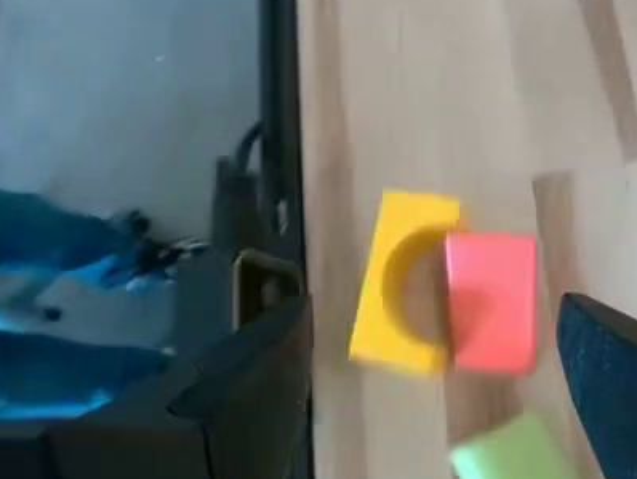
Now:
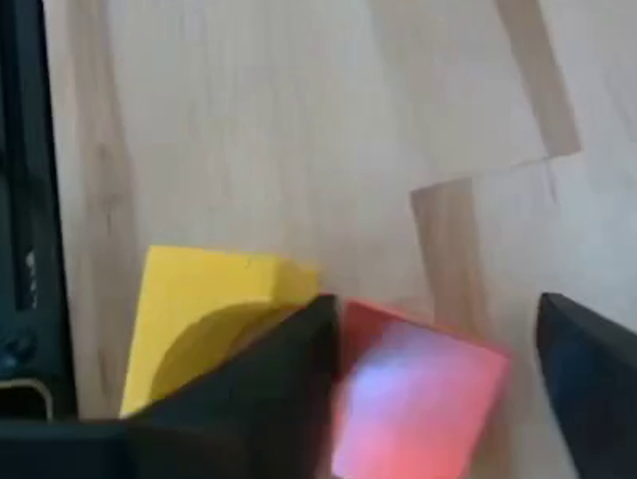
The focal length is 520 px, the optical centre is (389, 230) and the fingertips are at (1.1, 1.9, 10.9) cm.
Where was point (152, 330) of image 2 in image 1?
[383, 240]
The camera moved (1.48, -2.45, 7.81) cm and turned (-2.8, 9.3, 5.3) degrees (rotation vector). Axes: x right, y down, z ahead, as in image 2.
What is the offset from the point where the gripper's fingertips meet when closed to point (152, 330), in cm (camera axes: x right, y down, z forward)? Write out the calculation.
In image 1: (383, 240)
Lens distortion: small
Corrected for the turn = (383, 240) rotated by (2.8, -9.3, -5.3) degrees = (298, 219)
Disparity in x = 298 - 152 = 146 px
Pixels from centre = 298 - 389 = -91 px
Depth = (focal length × move right - pixels from centre × move ahead) / disparity = (520 × 1.48 - (-91) × 7.81) / 146 = (769.6 - (-710.71)) / 146 = 1480.31 / 146 = 10.1 cm
Right of the camera = (x - centre x) × depth / focal length = (152 - 389) × 10.1 / 520 = -4.6 cm
Down from the camera = (y - centre y) × depth / focal length = (330 - 230) × 10.1 / 520 = 1.9 cm
Offset = (right, down, depth) - fingertips = (-4.6, 1.9, 10.1) - (1.1, 1.9, 10.9) = (-5.7, 0.0, -0.8) cm
Between the fingers? no
